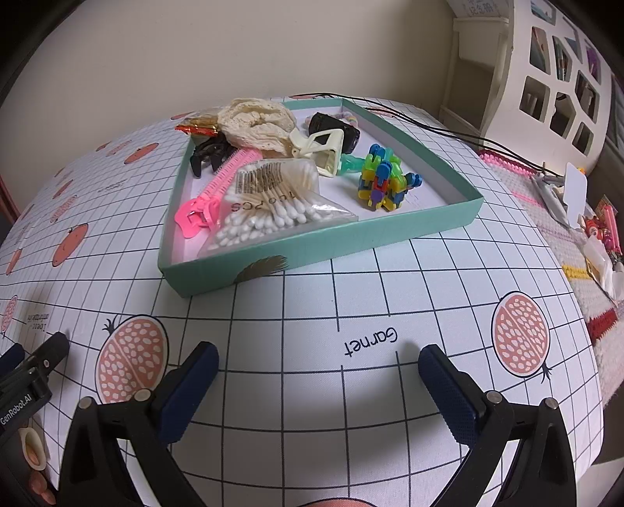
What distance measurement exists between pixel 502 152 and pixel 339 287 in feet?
1.230

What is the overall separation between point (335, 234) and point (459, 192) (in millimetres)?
130

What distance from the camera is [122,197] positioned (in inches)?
8.36

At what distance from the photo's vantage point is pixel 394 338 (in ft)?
0.396

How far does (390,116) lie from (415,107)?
0.545 feet

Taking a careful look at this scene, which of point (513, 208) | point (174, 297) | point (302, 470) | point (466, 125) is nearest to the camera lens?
point (302, 470)

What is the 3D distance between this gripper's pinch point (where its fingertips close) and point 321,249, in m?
0.052

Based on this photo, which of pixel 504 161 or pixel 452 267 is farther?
pixel 504 161

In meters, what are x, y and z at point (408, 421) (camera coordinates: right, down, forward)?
(0.044, 0.070, 0.094)

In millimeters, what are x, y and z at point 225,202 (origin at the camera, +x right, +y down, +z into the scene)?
(-57, -45, 139)

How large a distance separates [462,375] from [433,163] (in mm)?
195

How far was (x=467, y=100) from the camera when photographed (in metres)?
0.411

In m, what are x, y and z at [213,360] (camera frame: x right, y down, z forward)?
(-0.049, 0.041, 0.103)

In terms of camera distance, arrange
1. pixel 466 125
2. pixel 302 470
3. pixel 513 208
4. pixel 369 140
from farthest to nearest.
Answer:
pixel 466 125 > pixel 369 140 > pixel 513 208 > pixel 302 470

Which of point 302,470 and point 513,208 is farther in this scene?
point 513,208

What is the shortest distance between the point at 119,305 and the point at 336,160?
20.9cm

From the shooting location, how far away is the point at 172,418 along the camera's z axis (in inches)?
2.37

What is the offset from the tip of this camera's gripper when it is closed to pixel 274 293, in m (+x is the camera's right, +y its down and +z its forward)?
(-0.025, -0.026, 0.008)

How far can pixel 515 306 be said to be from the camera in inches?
5.09

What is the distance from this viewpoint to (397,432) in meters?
0.091

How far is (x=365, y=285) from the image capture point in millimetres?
140

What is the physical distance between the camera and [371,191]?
0.165 meters

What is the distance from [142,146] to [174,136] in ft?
0.261

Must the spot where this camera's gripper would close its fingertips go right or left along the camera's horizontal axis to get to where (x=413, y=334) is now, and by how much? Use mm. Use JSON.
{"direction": "right", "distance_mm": 52}

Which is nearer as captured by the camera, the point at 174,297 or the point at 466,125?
the point at 174,297

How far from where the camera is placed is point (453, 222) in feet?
0.535

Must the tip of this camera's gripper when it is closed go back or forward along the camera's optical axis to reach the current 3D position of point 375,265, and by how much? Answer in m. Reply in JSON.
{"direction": "forward", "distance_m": 0.020}
